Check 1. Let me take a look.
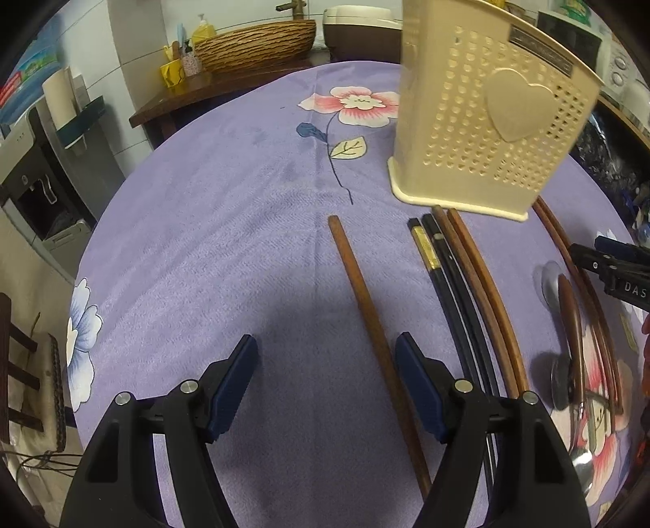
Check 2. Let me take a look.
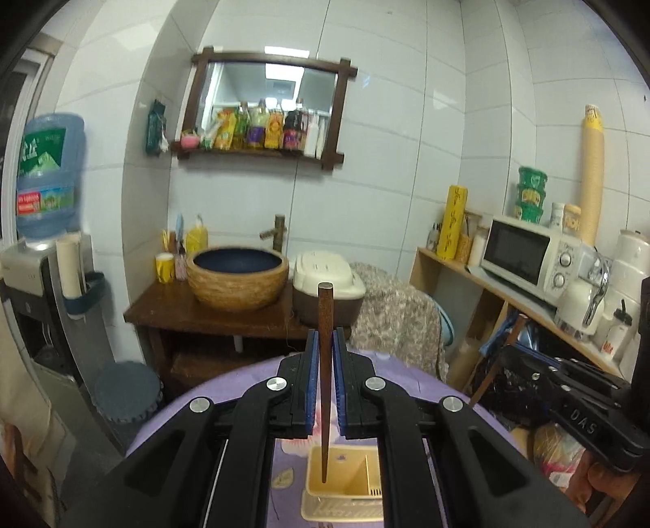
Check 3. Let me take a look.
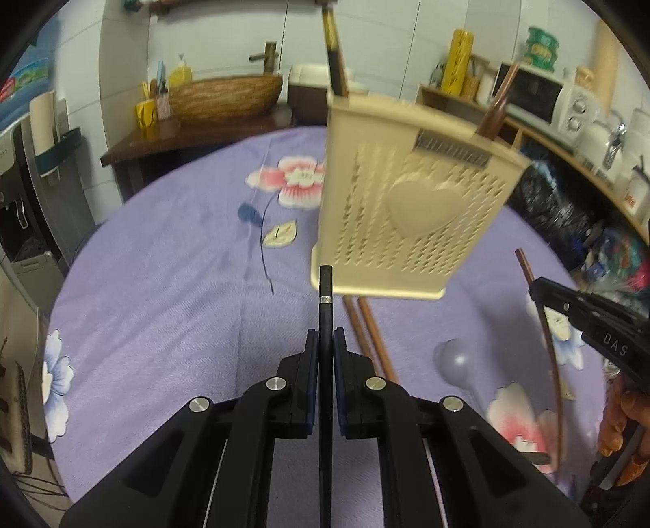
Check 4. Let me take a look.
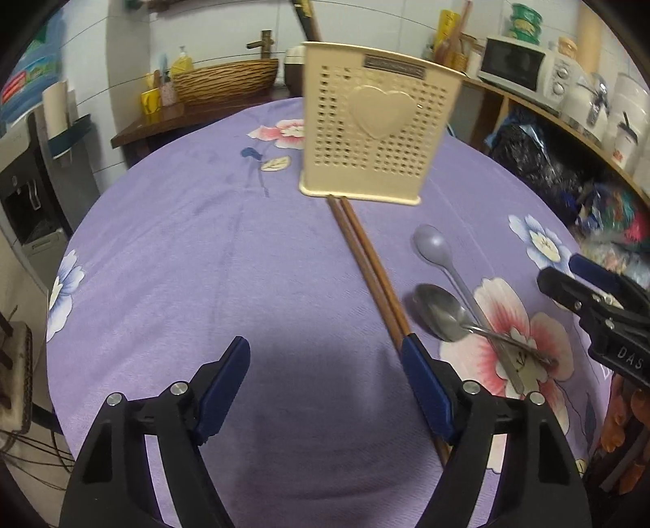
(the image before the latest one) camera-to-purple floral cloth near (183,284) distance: 199 mm
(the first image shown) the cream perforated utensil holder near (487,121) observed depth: 105 mm
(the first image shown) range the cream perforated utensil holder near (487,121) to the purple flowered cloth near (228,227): 185 mm
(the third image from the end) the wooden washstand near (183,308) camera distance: 747 mm
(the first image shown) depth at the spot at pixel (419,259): 148 mm
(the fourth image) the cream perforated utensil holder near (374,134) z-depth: 195 mm
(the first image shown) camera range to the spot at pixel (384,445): 94 mm
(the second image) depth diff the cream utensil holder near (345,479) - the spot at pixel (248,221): -823 mm
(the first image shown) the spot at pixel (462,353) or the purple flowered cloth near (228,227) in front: the spot at pixel (462,353)
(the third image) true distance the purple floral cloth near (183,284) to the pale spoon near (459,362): 247 mm
